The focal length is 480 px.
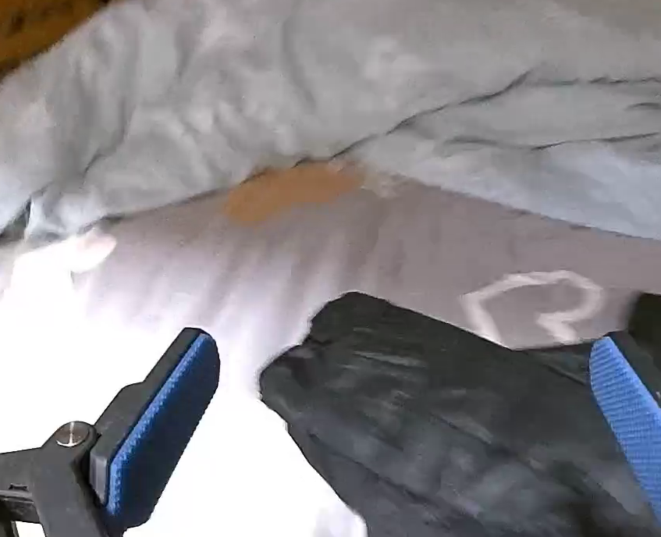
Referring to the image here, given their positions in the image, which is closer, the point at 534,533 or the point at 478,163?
the point at 534,533

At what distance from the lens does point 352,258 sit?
407 millimetres

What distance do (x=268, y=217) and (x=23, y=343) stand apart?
25.7cm

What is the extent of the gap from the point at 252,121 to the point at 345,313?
0.904 feet

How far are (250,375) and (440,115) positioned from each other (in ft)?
1.187

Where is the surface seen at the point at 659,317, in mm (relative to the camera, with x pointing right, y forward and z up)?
(231, 285, -43)

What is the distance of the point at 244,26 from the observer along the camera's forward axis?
529mm

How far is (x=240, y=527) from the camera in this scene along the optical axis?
229 mm

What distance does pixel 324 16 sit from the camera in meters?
0.510

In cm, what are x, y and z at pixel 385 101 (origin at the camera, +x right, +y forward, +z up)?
(5.8, 50.2, 18.3)

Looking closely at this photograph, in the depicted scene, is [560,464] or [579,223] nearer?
[560,464]

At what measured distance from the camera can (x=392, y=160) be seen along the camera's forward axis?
51.6 centimetres

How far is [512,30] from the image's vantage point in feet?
1.541

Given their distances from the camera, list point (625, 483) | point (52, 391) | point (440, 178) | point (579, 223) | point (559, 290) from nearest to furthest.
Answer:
point (625, 483)
point (52, 391)
point (559, 290)
point (579, 223)
point (440, 178)

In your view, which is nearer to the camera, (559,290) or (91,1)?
(559,290)

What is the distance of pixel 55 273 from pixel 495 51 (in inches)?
20.02

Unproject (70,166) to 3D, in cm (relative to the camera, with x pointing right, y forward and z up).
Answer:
(-29.3, 47.1, 10.1)

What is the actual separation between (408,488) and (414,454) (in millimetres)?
18

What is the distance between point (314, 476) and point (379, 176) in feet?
1.131

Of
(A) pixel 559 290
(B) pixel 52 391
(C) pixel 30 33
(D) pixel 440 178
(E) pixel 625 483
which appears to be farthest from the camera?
(C) pixel 30 33

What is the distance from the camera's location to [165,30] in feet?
1.710

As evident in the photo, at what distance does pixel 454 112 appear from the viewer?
510mm

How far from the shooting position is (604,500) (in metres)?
0.192
